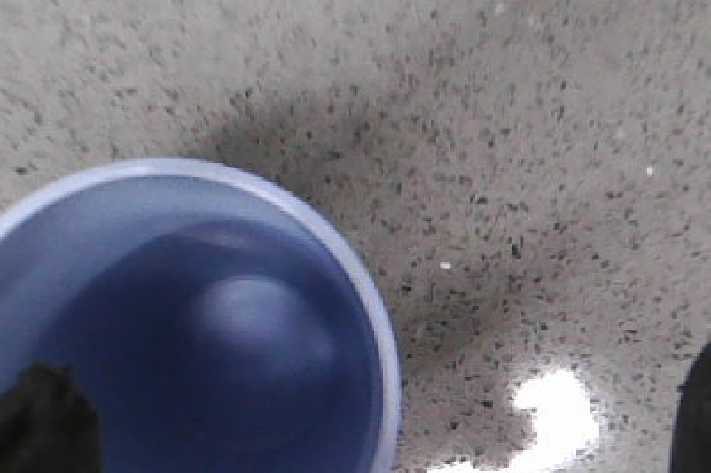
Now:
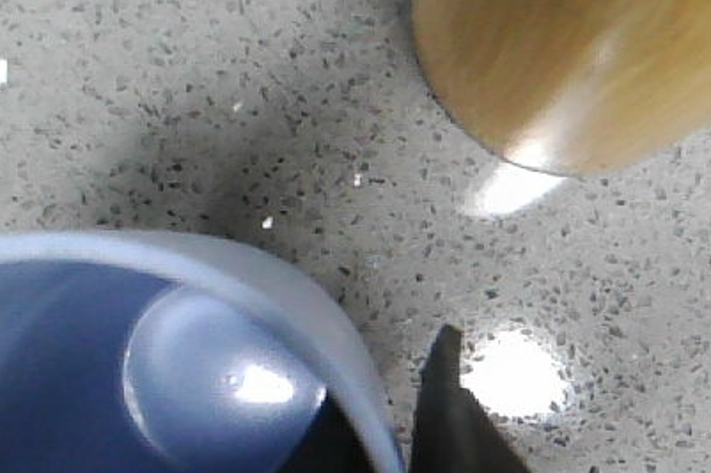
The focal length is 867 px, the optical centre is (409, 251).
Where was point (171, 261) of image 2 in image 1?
moved
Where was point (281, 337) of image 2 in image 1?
moved
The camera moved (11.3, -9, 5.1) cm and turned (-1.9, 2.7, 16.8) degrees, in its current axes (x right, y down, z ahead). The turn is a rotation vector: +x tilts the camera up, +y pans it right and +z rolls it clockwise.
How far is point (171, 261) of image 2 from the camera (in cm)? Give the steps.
Match in image 1: it moved, so can't triangulate
Depth by eye ≈ 8.8 cm
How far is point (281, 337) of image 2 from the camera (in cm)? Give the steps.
Match in image 1: it moved, so can't triangulate
Depth by eye ≈ 9.2 cm
